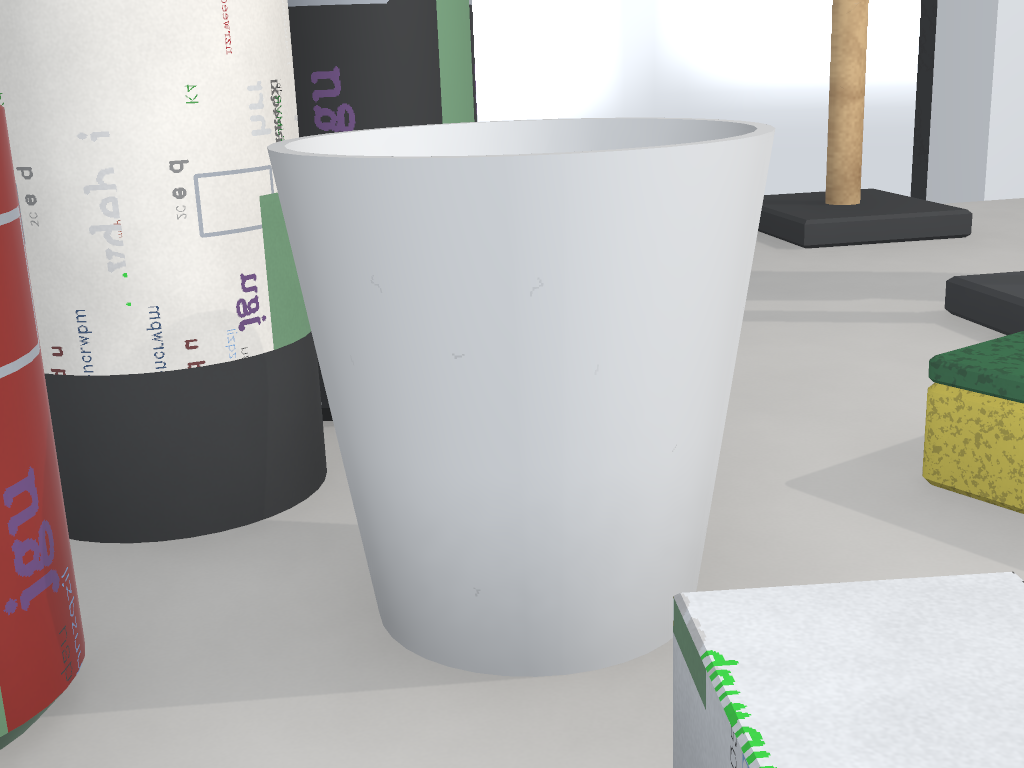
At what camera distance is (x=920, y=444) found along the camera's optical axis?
315 mm

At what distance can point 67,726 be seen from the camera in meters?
0.196

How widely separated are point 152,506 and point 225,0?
113 millimetres

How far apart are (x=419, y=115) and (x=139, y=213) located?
0.106 metres

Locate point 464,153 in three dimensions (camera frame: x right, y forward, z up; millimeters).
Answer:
(-10, 251, 49)

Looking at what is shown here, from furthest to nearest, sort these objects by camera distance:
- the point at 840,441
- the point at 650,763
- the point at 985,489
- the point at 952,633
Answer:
the point at 840,441 > the point at 985,489 > the point at 650,763 > the point at 952,633

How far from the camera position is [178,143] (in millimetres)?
251

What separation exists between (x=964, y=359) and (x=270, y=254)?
0.163m

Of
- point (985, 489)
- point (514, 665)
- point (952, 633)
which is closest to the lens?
point (952, 633)

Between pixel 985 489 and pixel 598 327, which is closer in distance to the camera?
pixel 598 327

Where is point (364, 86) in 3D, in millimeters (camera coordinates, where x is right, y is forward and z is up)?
(-41, 324, 82)

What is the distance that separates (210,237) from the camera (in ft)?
0.849

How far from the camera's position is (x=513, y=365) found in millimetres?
182

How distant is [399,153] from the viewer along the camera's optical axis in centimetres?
24.4

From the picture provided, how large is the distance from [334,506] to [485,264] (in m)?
0.128

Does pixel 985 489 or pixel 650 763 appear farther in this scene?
pixel 985 489

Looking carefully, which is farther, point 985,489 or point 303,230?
point 985,489

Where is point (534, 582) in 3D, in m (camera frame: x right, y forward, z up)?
(0.004, 0.198, -0.033)

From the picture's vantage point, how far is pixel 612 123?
0.247 meters

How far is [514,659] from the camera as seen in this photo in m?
0.205

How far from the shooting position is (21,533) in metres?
0.183

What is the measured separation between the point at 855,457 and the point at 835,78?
0.396 metres

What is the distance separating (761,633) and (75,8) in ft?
0.606
